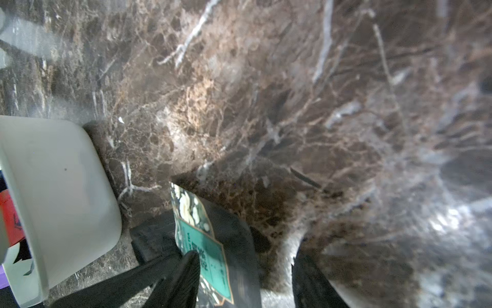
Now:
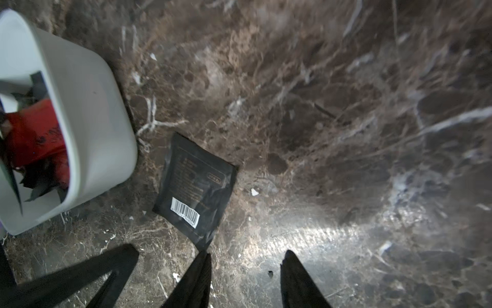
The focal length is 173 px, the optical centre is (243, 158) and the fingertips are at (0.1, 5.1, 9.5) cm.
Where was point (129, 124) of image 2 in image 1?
[110, 190]
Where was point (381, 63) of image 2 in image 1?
[373, 113]
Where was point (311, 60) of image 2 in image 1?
[278, 114]
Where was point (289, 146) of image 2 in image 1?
[269, 219]
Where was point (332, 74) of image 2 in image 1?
[307, 132]
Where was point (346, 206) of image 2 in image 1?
[354, 304]
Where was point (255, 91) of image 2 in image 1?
[220, 154]
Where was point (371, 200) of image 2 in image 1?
[390, 302]
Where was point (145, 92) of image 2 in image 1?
[119, 156]
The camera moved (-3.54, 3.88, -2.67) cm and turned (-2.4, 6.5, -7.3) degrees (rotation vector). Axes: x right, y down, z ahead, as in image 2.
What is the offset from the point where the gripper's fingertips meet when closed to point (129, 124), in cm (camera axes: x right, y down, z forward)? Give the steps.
In image 1: (110, 190)
Lens distortion: small
With the camera's turn undone = (110, 190) rotated by (2.4, -6.5, 7.3) degrees = (74, 165)
Parallax in x = 74 - 129 = -55 px
Pixels from centre = 74 - 243 = -169 px
Depth = (focal length * move right - pixels from centre * move ahead) / parallax = (173 * (-3.54) - (-169) * (-2.67)) / (-55) = (-612.42 - 451.23) / (-55) = -1063.65 / (-55) = 19.3 cm
Right of the camera ≈ -12.7 cm
Down from the camera ≈ -3.5 cm
Offset = (right, down, depth) - fingertips = (-12.7, -3.5, 19.3) - (0.1, 5.1, 9.5) = (-12.8, -8.6, 9.8) cm
Is that point where the fingertips would close? no
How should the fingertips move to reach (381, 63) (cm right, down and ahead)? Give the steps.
In image 1: (373, 113)
Lens distortion: small
With the camera's turn undone = (373, 113) rotated by (2.4, -6.5, 7.3) degrees = (350, 124)
Parallax in y = 124 - 63 = 61 px
Pixels from centre = 124 - 158 = -34 px
Depth = (focal length * move down - pixels from centre * move ahead) / parallax = (173 * 3.88 - (-34) * (-2.67)) / 61 = (671.24 - 90.78) / 61 = 580.46 / 61 = 9.5 cm
Right of the camera ≈ 7.7 cm
Down from the camera ≈ -4.9 cm
Offset = (right, down, depth) - fingertips = (7.7, -4.9, 9.5) - (0.1, 5.1, 9.5) = (7.6, -10.0, 0.0) cm
Is that point where the fingertips would close? no
